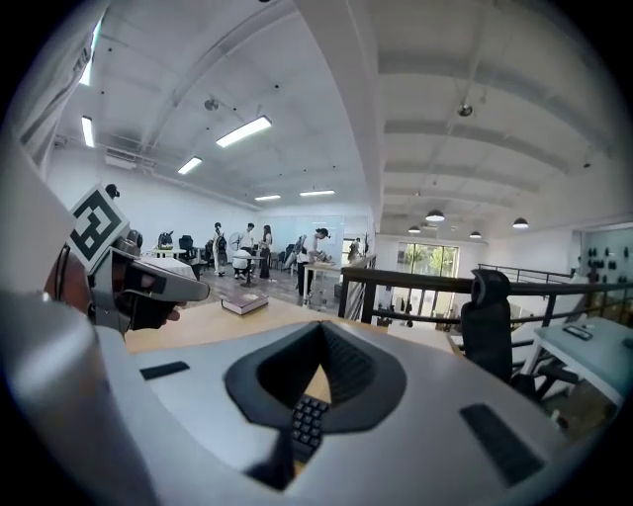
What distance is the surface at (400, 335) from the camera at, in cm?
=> 47.3 cm
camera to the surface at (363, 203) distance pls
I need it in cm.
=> 552.3 cm
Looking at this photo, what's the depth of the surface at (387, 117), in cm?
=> 219.2 cm
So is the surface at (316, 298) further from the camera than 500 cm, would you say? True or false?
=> false
